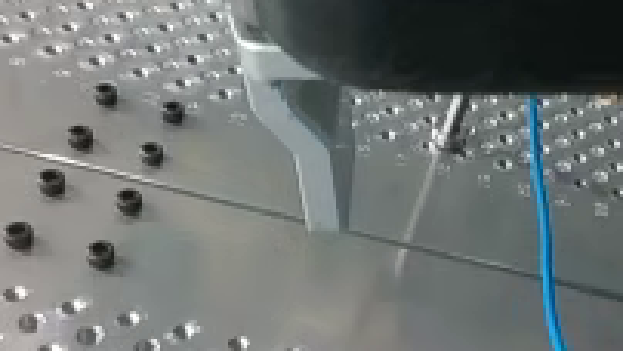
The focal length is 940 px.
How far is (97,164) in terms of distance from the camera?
408 mm

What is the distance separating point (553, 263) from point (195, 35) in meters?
0.214

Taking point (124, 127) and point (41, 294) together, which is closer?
point (41, 294)

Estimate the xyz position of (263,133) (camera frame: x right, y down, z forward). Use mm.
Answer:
(-22, -19, 441)

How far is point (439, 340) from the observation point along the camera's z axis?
14.52 inches

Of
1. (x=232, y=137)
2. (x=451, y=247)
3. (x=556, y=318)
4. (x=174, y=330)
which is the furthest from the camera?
(x=232, y=137)

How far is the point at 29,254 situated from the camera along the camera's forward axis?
36.9cm

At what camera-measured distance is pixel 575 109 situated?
50.1 cm

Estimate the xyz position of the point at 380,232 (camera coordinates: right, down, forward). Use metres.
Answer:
(0.030, 0.025, 0.407)

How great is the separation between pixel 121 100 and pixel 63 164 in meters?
0.050

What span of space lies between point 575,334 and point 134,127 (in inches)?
8.33

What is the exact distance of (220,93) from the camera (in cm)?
45.7

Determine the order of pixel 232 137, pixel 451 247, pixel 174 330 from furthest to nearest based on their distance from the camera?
pixel 232 137 → pixel 451 247 → pixel 174 330

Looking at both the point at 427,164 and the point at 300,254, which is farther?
the point at 427,164

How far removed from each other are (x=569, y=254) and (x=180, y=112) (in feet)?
0.615

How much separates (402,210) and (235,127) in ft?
0.285

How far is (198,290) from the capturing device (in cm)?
36.8

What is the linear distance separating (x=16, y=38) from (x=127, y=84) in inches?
2.29

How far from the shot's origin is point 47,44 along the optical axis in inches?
18.15

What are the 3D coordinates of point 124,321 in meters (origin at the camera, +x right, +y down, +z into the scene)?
(-0.066, 0.053, 0.354)

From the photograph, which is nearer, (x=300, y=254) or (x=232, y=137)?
(x=300, y=254)

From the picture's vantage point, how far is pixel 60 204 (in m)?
0.389

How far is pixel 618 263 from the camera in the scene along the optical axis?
0.417 m
